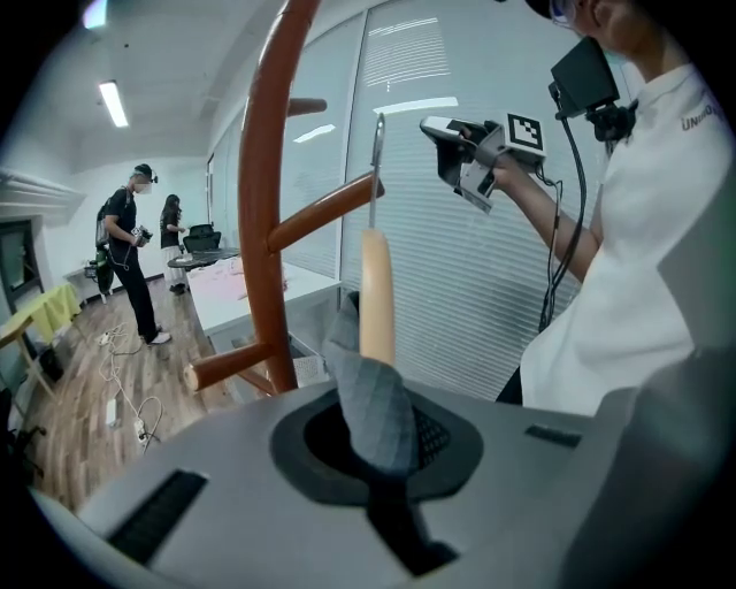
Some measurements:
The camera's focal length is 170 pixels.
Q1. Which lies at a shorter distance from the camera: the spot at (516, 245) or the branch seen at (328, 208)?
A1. branch seen at (328, 208)

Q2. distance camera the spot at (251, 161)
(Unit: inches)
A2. 3.3

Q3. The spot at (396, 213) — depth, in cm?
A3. 60.2

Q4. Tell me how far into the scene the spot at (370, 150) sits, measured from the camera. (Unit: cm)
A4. 57.2

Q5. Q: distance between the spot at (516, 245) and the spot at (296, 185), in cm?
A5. 107.5

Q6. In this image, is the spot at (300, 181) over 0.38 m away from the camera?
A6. Yes

